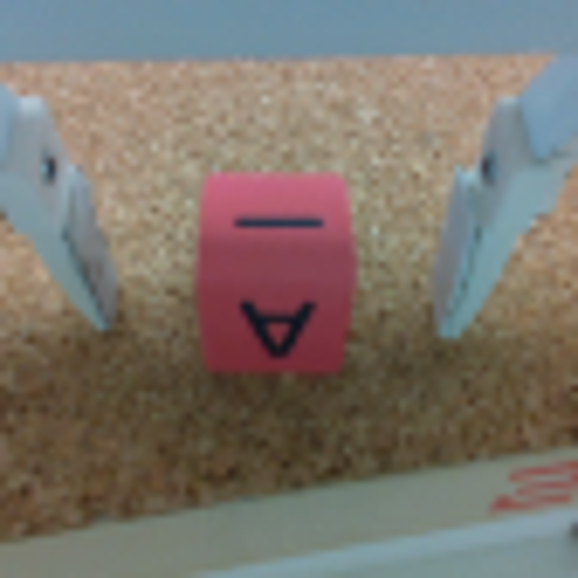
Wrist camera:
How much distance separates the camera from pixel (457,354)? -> 18.5 centimetres
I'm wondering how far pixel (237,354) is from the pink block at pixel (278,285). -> 2.7 centimetres
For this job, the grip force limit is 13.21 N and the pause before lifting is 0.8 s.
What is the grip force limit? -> 13.21 N
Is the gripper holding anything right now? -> No, its two fingers are open with nothing held between them.
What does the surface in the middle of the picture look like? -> Speckled tan and brown, like cork
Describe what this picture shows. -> A pinkish-red block with black markings sits on a speckled brown surface between two open, pale gripper fingers.
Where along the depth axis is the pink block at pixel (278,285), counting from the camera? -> 15.1 centimetres
